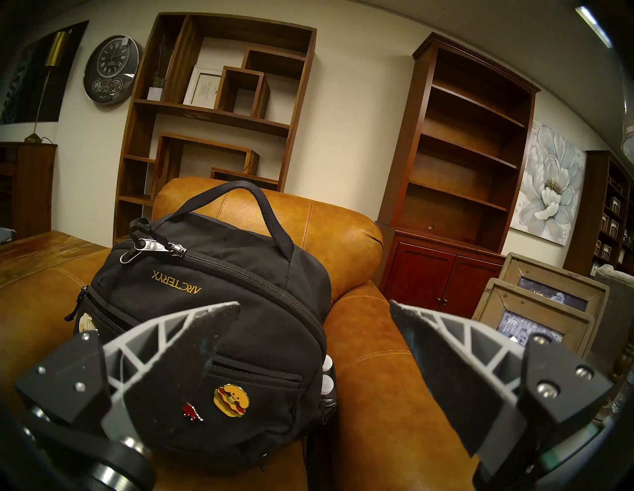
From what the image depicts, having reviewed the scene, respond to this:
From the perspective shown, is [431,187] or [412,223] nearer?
[431,187]

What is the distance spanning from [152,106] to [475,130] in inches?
93.00

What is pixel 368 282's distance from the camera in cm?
93.4

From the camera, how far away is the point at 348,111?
1.696 meters

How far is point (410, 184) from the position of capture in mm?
1719

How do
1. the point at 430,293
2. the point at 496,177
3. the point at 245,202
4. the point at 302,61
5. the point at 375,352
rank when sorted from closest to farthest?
the point at 375,352 < the point at 245,202 < the point at 302,61 < the point at 430,293 < the point at 496,177

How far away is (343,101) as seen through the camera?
1680 mm

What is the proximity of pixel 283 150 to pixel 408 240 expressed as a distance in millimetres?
1078

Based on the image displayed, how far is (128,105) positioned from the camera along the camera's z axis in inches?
63.10

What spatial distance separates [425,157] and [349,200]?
2.186 feet

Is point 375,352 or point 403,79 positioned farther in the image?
point 403,79

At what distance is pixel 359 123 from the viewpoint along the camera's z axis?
1.715 m

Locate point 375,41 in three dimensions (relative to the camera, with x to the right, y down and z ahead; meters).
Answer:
(0.460, -1.479, 1.592)

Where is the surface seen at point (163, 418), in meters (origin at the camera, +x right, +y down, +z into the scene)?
(-0.048, 0.057, 0.065)

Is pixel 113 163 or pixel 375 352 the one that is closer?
pixel 375 352

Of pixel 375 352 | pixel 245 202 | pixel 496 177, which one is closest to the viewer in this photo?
pixel 375 352

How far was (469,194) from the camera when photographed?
182.8cm

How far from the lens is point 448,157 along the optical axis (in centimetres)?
176.0

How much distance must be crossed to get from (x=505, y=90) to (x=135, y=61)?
9.307 feet

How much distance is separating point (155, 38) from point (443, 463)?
2.333 metres

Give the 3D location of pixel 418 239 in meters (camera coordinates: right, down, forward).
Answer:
(0.664, -0.005, 1.494)

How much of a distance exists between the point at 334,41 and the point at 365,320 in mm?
1920

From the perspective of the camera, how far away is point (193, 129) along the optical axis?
1689 millimetres
